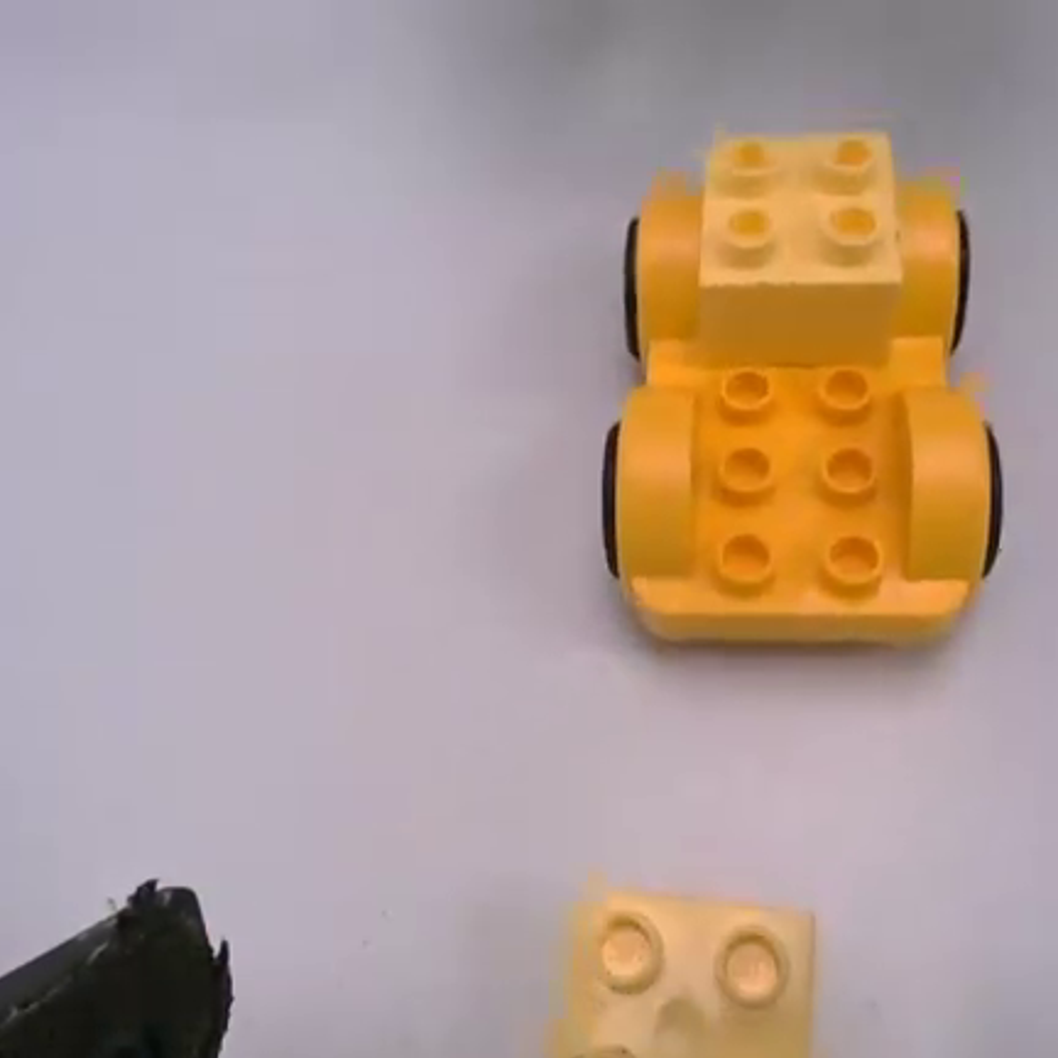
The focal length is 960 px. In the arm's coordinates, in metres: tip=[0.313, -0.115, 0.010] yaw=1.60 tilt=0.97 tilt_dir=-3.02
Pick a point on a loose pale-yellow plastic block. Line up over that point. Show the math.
Loose pale-yellow plastic block: at (686, 1046)
Spot straight below the gripper: (702, 980)
Gap right in the image ≈ -0.002 m
Gap up in the image ≈ -0.007 m
Image right, in the arm's axes = (cos(yaw), sin(yaw)) = (cos(1.60), sin(1.60)) = (-0.029, 1.000)
Image up, in the arm's axes = (-sin(yaw), cos(yaw)) = (-1.000, -0.029)
Move = gap right · image right + gap up · image up = -0.002 · (-0.029, 1.000) + (-0.007) · (-1.000, -0.029) = (0.007, -0.002) m
New position = tip + move = (0.313, -0.115) + (0.007, -0.002) = (0.320, -0.117) m
Distance to move = √(0.007² + (-0.002)²) = 0.007 m
Lined up before the move (within 0.02 m)? 0.007 < 0.02, so yes
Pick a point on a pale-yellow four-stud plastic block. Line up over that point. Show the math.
Pale-yellow four-stud plastic block: at (797, 314)
Spot straight below the gripper: (702, 980)
Gap right in the image ≈ 0.019 m
Gap up in the image ≈ 0.097 m
Image right, in the arm's axes = (cos(yaw), sin(yaw)) = (cos(1.60), sin(1.60)) = (-0.029, 1.000)
Image up, in the arm's axes = (-sin(yaw), cos(yaw)) = (-1.000, -0.029)
Move = gap right · image right + gap up · image up = 0.019 · (-0.029, 1.000) + 0.097 · (-1.000, -0.029) = (-0.098, 0.016) m
New position = tip + move = (0.313, -0.115) + (-0.098, 0.016) = (0.215, -0.099) m
Distance to move = √((-0.098)² + 0.016²) = 0.099 m
Lined up before the move (within 0.02 m)? 0.099 ≥ 0.02, so no
